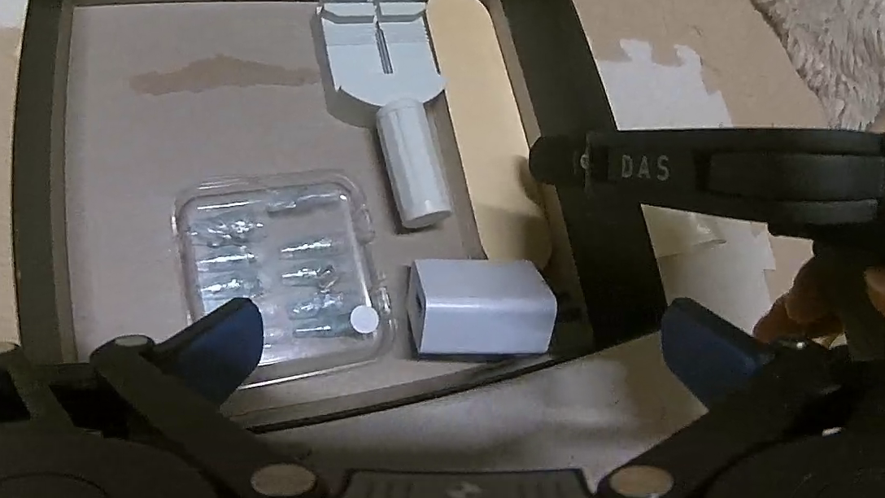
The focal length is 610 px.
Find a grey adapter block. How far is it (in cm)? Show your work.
Location: (485, 307)
Edge pixels: (483, 259), (483, 359)
Apparent span = 359 - 259 = 100 px
Actual span ≈ 3.6 cm
Distance = focal length × actual span / apparent span = 610 × 3.6 / 100 = 22.0 cm
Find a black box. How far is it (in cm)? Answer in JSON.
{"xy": [33, 90], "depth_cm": 15.2}
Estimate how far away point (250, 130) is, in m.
0.232
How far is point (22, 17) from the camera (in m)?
0.206
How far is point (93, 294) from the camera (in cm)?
18.3
